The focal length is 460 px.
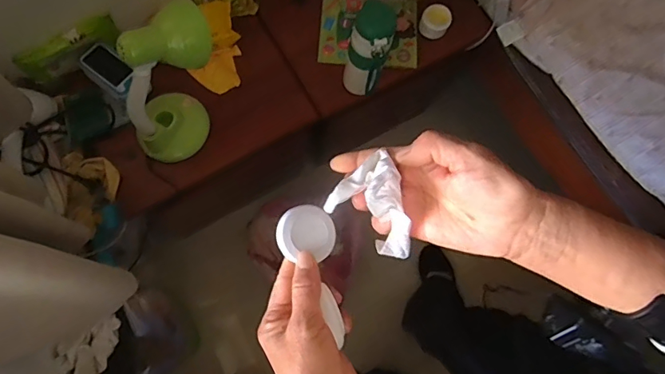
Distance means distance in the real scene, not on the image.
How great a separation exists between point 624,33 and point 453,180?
0.94m

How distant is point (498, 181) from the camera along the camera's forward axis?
0.32 m

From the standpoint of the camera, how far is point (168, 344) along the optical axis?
1.04 metres

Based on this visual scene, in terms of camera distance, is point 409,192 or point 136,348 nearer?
point 409,192

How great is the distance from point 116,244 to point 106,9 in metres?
0.49

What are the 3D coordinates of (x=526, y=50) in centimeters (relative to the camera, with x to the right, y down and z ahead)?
(41.4, -29.7, 103.4)

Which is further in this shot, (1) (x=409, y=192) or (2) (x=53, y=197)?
(2) (x=53, y=197)

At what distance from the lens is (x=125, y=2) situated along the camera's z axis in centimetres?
86.5

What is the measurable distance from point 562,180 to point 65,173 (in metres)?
1.07

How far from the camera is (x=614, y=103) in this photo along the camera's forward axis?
995 millimetres

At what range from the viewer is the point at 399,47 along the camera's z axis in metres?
1.01

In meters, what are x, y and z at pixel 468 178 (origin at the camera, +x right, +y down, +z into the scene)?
(0.089, -0.007, 0.322)

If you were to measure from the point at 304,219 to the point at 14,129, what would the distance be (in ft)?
2.42

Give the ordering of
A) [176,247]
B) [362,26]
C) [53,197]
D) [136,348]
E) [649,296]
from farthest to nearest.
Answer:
1. [176,247]
2. [136,348]
3. [53,197]
4. [362,26]
5. [649,296]

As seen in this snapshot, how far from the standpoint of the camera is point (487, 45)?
109.3cm

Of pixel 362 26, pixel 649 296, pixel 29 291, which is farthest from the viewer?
pixel 362 26

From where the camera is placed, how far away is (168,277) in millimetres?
1380

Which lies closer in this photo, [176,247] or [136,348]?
[136,348]

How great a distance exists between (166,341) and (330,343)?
82.5 cm

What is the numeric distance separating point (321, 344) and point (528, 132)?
0.94 metres

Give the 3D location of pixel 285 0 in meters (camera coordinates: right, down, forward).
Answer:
(-0.111, -0.432, 1.038)

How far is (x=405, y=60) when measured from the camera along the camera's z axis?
100.7 cm

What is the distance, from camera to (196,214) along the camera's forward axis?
4.622 ft
